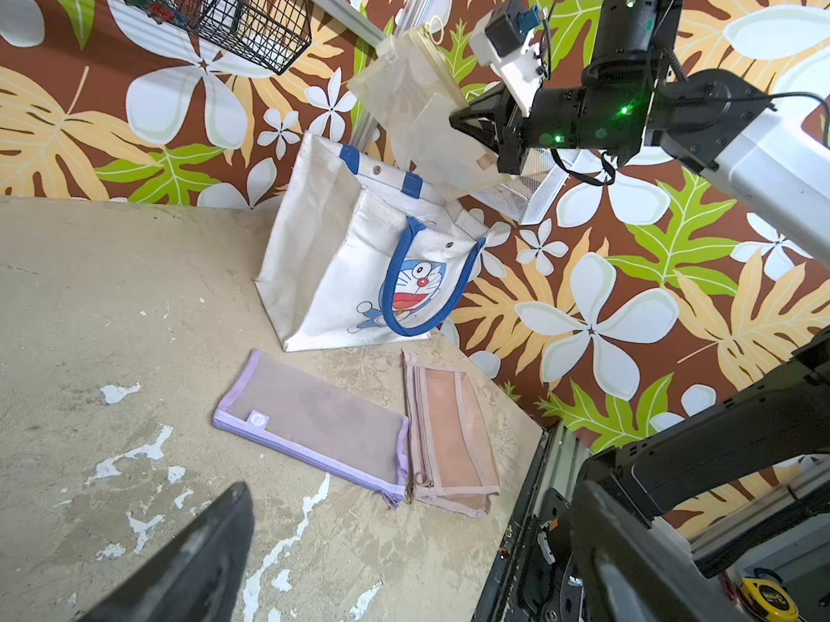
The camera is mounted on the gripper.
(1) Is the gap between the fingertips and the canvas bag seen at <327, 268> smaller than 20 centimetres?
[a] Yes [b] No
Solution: [b] No
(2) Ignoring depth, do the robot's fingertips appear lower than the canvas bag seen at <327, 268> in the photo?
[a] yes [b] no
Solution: [a] yes
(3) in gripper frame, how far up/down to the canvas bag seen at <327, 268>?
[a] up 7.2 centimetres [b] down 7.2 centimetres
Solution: [b] down 7.2 centimetres
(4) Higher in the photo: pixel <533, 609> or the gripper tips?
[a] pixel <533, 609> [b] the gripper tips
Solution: [b] the gripper tips
